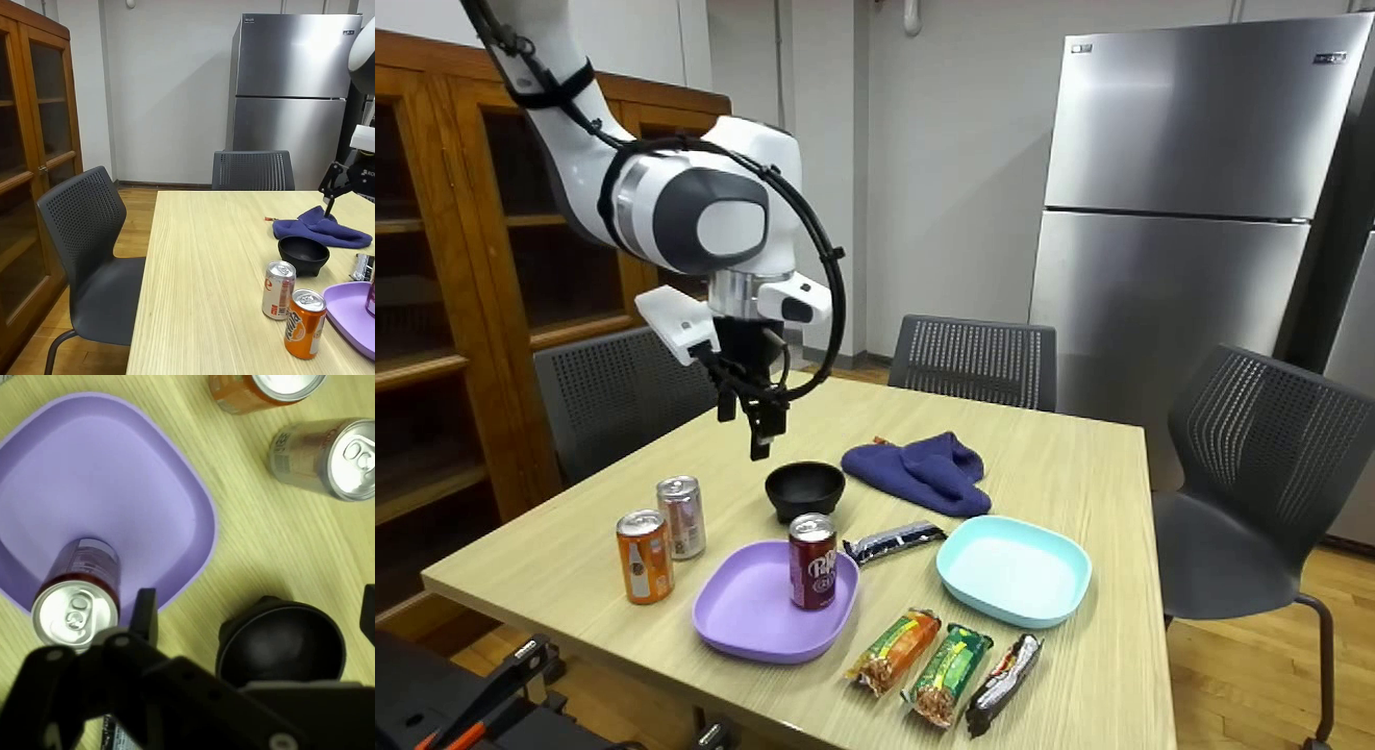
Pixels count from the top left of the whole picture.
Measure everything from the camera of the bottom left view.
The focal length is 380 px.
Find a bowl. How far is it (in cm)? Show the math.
Pixel: (286, 643)
Endpoints: (219, 644), (341, 634)
Apparent size = sqrt((341 - 219)^2 + (644 - 634)^2) = 122 px
Physical size: about 11.2 cm
Distance from the camera = focal length * physical size / apparent size = 380 * 11.2 / 122 = 34.9 cm
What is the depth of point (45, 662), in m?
0.10
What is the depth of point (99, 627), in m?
0.25
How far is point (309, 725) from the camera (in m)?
0.08
